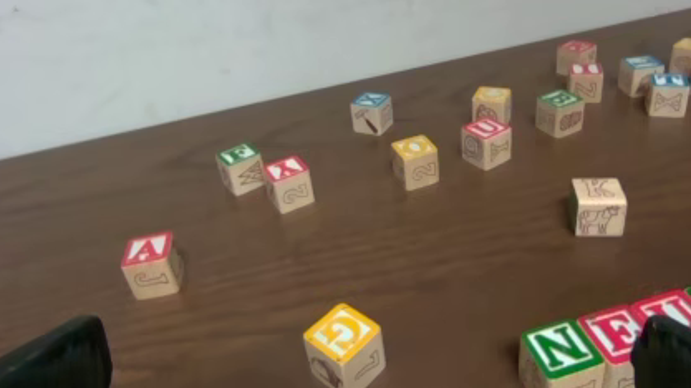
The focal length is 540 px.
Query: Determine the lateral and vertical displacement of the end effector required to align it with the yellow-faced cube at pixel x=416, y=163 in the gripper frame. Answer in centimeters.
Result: Right: 3.8 centimeters, down: 11.8 centimeters.
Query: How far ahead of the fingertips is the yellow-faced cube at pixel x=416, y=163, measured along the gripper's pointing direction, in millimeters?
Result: About 306 millimeters.
